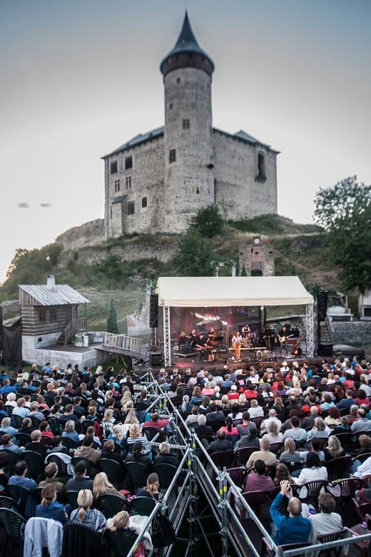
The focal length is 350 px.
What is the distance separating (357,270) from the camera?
23359mm

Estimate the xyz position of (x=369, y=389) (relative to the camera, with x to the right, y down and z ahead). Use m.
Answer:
(4.56, 2.75, 8.66)

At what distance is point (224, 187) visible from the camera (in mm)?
45406

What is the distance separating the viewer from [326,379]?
997 centimetres

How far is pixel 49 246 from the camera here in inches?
2111

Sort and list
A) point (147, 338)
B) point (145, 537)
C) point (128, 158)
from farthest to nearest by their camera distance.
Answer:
1. point (128, 158)
2. point (147, 338)
3. point (145, 537)

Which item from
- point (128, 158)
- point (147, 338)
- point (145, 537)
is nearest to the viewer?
point (145, 537)

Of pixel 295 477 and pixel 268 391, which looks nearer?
pixel 295 477

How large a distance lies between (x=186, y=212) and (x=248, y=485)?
37.2 metres

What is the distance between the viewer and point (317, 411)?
679cm

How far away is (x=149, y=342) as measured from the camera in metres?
16.0

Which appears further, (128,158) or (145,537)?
(128,158)

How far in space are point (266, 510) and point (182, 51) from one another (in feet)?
149

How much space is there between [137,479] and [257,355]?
11.3 m

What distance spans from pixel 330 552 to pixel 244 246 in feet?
84.7

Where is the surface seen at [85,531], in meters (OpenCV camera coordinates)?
(-0.97, 2.45, 3.38)

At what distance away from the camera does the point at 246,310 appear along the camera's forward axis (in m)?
20.4

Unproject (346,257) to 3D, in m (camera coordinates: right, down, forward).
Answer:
(10.97, -1.44, 23.70)

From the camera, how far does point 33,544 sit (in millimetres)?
3477

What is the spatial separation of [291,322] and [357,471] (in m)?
21.9

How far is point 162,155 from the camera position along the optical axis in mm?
44875

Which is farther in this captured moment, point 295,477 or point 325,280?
point 325,280

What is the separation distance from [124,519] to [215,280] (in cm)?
1384
